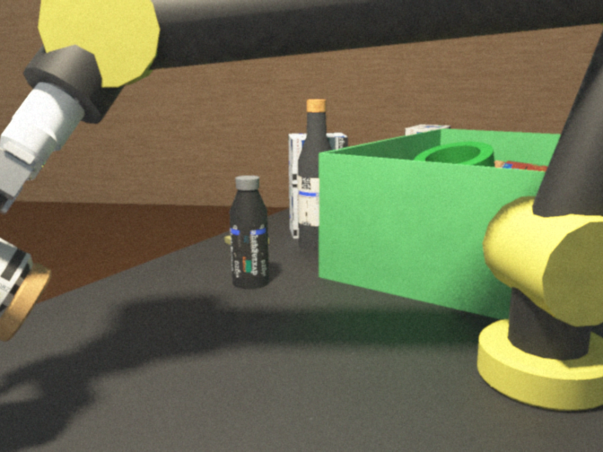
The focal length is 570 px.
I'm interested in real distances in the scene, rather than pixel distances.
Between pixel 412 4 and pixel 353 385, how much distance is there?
0.322 metres

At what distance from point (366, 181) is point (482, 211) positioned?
147 millimetres

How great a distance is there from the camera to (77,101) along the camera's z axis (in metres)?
0.446

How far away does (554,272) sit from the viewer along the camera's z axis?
441 mm

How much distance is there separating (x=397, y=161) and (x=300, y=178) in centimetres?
24.0

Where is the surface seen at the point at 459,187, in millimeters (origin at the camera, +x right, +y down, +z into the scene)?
(177, -43, 642)

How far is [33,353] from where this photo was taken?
0.574 metres

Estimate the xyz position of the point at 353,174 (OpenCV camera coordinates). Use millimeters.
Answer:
(66, -65, 718)

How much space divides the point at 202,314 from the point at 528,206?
37.4 cm

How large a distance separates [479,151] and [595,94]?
35.0 centimetres

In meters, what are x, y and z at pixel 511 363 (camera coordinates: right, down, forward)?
(0.176, 0.116, 0.481)

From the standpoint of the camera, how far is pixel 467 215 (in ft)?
2.110

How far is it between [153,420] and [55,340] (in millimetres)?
203

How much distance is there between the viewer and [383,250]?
717 millimetres

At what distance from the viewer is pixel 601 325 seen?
630 millimetres

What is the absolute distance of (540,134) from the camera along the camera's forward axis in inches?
37.52

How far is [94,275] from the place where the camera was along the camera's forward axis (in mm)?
2675

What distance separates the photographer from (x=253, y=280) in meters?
0.740
